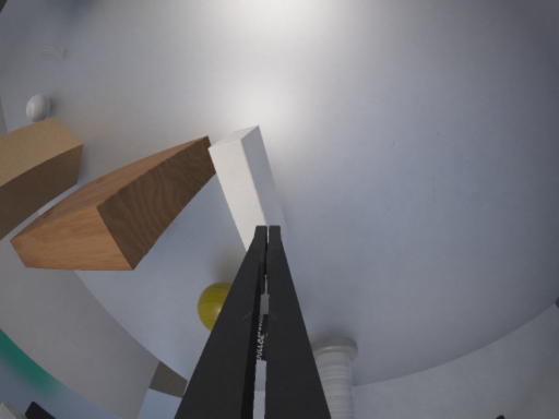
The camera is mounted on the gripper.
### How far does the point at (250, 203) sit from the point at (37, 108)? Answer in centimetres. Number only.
30.0

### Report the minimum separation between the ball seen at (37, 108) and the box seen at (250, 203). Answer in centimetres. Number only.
26.2

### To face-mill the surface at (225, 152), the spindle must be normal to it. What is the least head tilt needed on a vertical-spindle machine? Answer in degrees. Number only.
1

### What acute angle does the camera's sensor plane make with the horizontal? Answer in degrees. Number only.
29

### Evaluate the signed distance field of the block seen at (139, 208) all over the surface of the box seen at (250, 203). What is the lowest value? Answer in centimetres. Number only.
2.5

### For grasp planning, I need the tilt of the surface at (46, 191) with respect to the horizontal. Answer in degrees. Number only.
90

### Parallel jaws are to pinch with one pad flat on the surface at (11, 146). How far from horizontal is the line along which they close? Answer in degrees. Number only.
0

